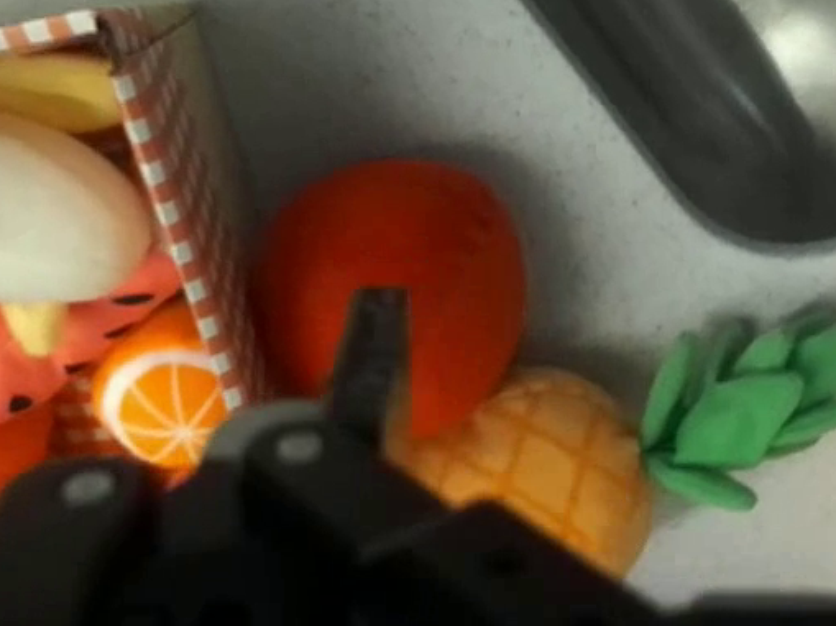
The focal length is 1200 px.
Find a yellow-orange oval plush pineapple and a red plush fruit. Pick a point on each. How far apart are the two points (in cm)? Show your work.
Yellow-orange oval plush pineapple: pixel (537, 455), depth: about 34.8 cm
Red plush fruit: pixel (399, 222), depth: about 32.4 cm
Offset across the image: about 7.8 cm
Depth offset = 34.8 - 32.4 = 2.4 cm
Distance = sqrt(offset across the image^2 + depth offset^2) = sqrt(7.8^2 + 2.4^2) = 8.2 cm
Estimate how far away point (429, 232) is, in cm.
32.4
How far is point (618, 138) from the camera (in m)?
0.368
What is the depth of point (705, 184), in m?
0.415
